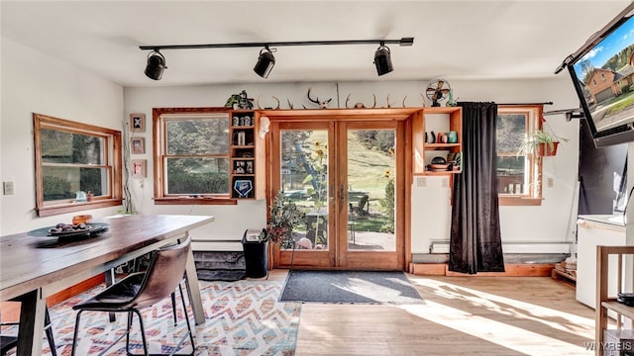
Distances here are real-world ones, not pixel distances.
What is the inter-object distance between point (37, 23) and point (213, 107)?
1.72m

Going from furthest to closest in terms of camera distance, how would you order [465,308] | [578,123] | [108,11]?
[578,123]
[465,308]
[108,11]

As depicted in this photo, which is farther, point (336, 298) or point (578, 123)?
point (578, 123)

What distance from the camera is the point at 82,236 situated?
1.78 m

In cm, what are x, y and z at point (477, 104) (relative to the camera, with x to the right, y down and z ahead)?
(196, -90, 340)

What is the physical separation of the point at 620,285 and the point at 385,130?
256cm

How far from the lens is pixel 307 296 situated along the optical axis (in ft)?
9.64

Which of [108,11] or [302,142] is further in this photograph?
[302,142]

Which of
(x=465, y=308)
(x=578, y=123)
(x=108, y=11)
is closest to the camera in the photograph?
(x=108, y=11)

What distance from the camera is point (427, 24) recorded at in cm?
219

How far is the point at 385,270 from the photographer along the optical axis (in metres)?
3.66

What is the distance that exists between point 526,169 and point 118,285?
4417 millimetres

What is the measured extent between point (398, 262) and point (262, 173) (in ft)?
7.00

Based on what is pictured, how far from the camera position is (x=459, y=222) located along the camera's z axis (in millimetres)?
3447

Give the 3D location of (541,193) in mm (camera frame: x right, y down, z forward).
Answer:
(2805, 192, 3494)

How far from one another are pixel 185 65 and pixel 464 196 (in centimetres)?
354

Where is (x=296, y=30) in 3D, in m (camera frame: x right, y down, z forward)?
(-0.16, -1.20, 2.27)

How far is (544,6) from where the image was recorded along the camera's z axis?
1.97 m

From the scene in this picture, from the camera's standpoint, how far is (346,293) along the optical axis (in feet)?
9.88

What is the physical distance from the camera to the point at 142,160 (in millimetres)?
3713

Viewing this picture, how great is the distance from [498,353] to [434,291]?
1.04 metres

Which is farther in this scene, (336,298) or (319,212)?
(319,212)

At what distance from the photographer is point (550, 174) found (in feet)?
11.5
